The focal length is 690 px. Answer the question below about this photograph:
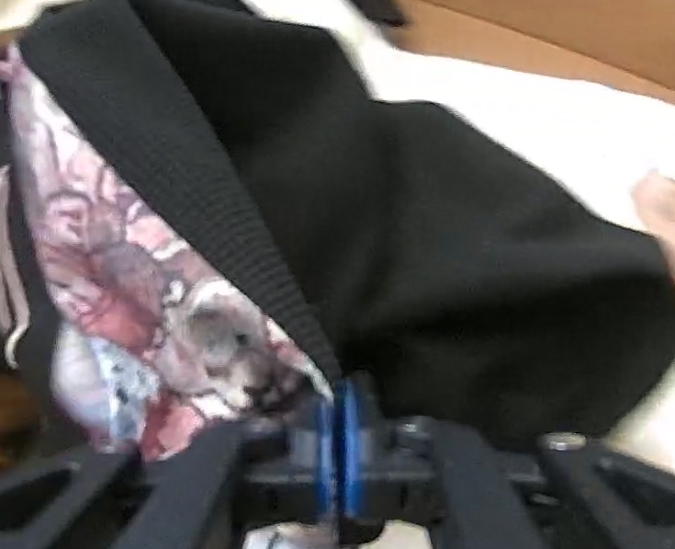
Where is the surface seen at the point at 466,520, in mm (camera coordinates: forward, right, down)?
(75, 15, 29)

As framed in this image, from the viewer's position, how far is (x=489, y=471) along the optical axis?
0.088 meters

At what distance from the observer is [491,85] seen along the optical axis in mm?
479

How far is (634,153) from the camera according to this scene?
1.441 ft

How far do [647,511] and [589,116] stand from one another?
0.439 meters

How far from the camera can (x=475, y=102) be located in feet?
1.521

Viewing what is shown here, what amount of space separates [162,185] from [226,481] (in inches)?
2.89

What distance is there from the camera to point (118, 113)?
0.470ft

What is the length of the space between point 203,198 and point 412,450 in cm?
6.8

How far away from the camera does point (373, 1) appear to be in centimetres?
53.7

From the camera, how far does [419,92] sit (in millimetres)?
465

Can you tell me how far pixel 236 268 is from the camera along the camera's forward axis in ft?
0.440

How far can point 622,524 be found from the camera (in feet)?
0.232

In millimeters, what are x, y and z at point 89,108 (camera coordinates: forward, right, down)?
(143, -57, -38)

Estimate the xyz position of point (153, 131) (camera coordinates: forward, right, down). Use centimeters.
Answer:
(14.2, -4.1, -3.1)
